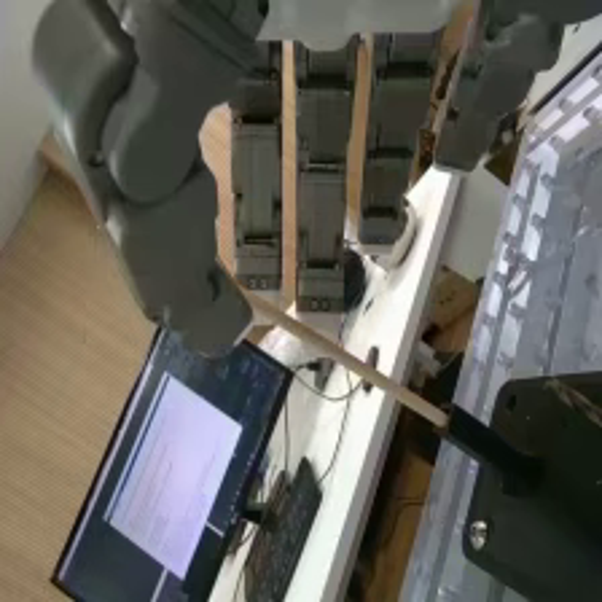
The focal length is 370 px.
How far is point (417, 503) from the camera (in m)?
1.504
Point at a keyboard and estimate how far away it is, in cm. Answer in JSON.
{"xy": [286, 538], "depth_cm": 67.0}
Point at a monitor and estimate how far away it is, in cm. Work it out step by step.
Position in the image: (162, 511)
Endpoints: (109, 449), (243, 504)
Size in pixels = √((243 - 109)² + (504 - 449)²) = 145 px
Actual size ≈ 32.3 cm
Distance = focal length · actual size / size in pixels = 370 · 32.3 / 145 = 82.4 cm
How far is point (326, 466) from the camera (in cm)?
65.9
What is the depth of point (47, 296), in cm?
240.4
